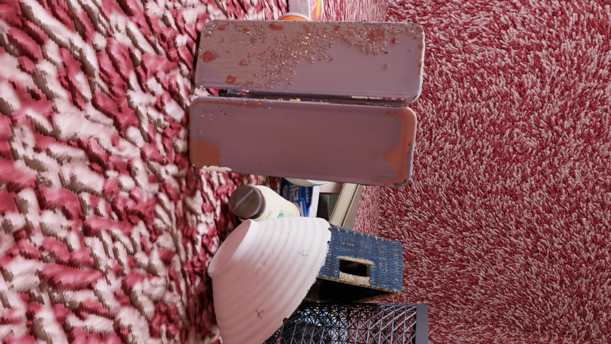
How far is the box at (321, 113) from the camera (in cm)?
41.6
